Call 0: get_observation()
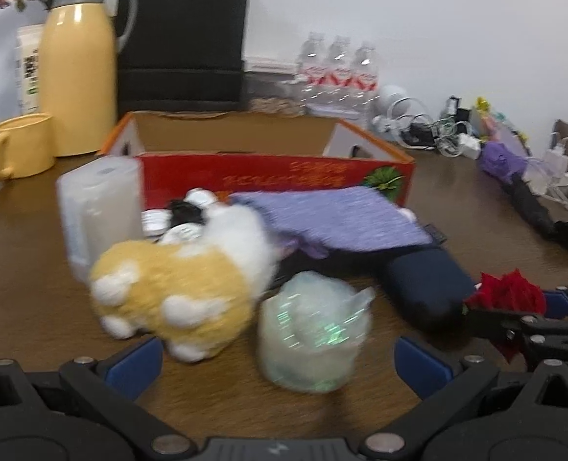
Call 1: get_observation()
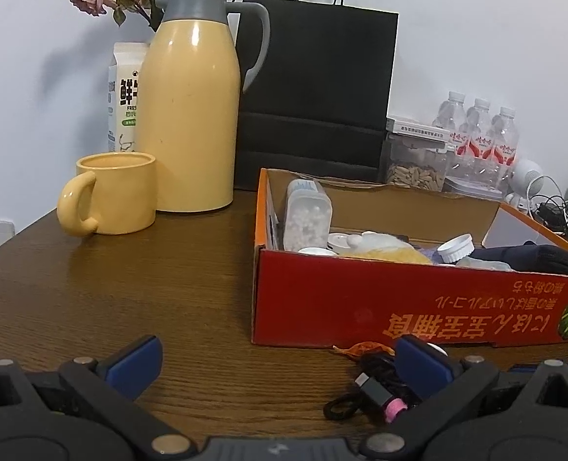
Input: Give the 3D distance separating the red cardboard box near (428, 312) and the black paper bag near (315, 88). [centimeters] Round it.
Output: 43 cm.
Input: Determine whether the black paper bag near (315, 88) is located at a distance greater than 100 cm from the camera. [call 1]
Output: No.
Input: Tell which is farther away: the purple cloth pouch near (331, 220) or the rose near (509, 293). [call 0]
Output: The purple cloth pouch.
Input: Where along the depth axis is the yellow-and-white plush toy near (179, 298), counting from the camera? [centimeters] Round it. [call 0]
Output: 18 cm.
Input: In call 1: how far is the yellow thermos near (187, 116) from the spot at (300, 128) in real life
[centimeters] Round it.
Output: 21 cm.
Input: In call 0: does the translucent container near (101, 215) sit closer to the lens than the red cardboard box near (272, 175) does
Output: Yes.
